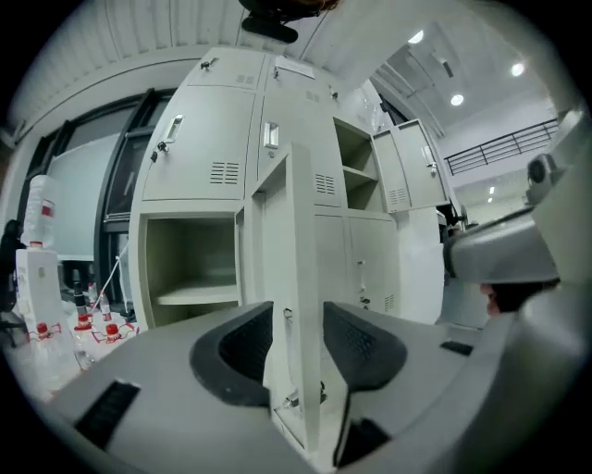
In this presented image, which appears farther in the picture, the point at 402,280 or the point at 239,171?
the point at 402,280

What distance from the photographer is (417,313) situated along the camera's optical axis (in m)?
0.48

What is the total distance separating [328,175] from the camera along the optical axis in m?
0.43

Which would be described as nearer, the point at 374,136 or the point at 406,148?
the point at 406,148

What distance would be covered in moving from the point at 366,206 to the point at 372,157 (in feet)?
0.86

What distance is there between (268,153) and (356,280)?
47.7cm

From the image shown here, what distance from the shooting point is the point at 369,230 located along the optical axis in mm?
476

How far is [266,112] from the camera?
0.36 meters

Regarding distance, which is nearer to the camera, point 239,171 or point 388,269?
point 239,171

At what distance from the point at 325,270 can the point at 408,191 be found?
1.639ft

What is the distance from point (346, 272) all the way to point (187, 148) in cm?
57.2

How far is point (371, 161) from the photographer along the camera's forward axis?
632 millimetres

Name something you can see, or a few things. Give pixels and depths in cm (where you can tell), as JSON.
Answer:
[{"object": "water jug", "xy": [37, 214]}, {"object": "grey lockers", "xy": [232, 129], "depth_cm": 31.6}]

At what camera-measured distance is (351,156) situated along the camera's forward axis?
2.443 ft

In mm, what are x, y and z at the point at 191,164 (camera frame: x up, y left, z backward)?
(176, 264, -270)

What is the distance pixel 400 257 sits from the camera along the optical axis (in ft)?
1.84

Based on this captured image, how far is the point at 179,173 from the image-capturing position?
259 mm

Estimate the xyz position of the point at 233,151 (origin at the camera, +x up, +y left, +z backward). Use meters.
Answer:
(0.223, 0.171, -0.315)
